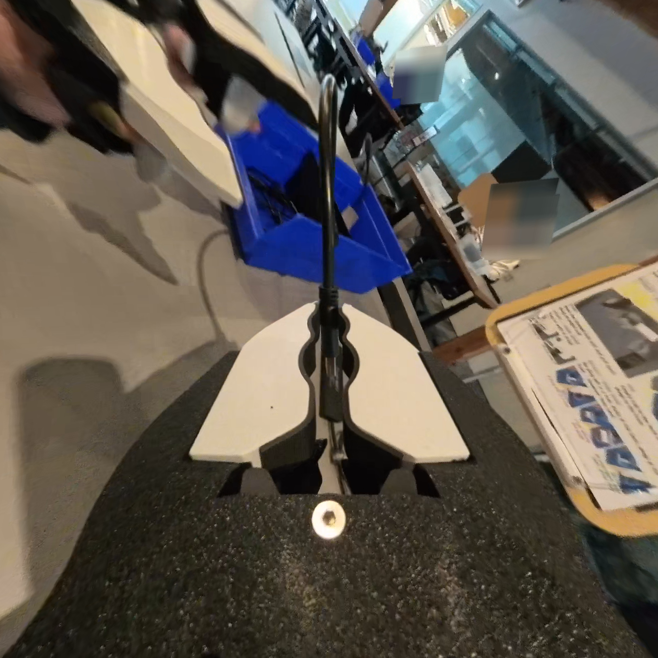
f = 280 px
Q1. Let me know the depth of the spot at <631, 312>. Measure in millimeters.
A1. 398 mm

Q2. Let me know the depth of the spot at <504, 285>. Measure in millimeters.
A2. 3531 mm

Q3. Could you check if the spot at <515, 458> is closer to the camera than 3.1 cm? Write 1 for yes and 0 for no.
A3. 0

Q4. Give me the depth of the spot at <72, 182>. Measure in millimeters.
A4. 228 mm

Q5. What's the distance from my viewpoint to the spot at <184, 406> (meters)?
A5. 0.074 m

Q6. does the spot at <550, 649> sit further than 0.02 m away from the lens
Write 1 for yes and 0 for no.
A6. 1

